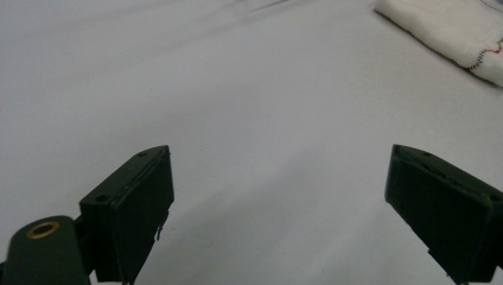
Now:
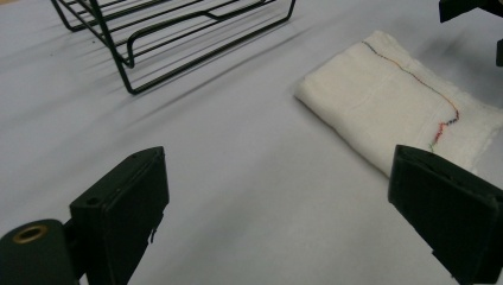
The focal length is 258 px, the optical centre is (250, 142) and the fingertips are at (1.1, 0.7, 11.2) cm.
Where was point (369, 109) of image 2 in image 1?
[443, 15]
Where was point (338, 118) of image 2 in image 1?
[415, 19]
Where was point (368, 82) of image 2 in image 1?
out of view
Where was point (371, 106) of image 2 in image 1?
[445, 13]
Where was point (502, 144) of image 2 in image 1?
out of view
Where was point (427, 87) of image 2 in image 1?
[491, 7]
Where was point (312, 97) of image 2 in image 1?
[391, 7]
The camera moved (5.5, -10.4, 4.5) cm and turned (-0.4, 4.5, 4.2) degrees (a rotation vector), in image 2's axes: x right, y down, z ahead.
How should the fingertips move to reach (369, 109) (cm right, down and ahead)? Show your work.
Match in image 1: (443, 15)
Lens distortion: small
Without the rotation = (443, 15) rotated by (0.4, -4.5, -4.2) degrees = (405, 7)
Disparity in y = 7 - 109 = -102 px
Pixels from centre = 7 - 142 = -135 px
Depth = (focal length * move down - pixels from centre * move ahead) / disparity = (258 * (-10.4) - (-135) * 4.5) / (-102) = (-2683.2 - (-607.5)) / (-102) = -2075.7 / (-102) = 20.3 cm
Right of the camera = (x - centre x) * depth / focal length = (369 - 250) * 20.3 / 258 = 9.4 cm
Down from the camera = (y - centre y) * depth / focal length = (109 - 142) * 20.3 / 258 = -2.6 cm
From the fingertips = (right, down, depth) - fingertips = (9.4, -2.6, 20.3) - (1.1, 0.7, 11.2) = (8.3, -3.3, 9.1) cm
Would closing now pinch that exact spot? no
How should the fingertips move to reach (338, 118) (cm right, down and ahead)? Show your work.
Match in image 1: (415, 19)
Lens distortion: small
Without the rotation = (415, 19) rotated by (0.4, -4.5, -4.2) degrees = (379, 12)
Disparity in y = 12 - 118 = -106 px
Pixels from centre = 12 - 142 = -130 px
Depth = (focal length * move down - pixels from centre * move ahead) / disparity = (258 * (-10.4) - (-130) * 4.5) / (-106) = (-2683.2 - (-585)) / (-106) = -2098.2 / (-106) = 19.8 cm
Right of the camera = (x - centre x) * depth / focal length = (338 - 250) * 19.8 / 258 = 6.8 cm
Down from the camera = (y - centre y) * depth / focal length = (118 - 142) * 19.8 / 258 = -1.8 cm
From the fingertips = (right, down, depth) - fingertips = (6.8, -1.8, 19.8) - (1.1, 0.7, 11.2) = (5.7, -2.5, 8.6) cm
Would closing now pinch that exact spot? no
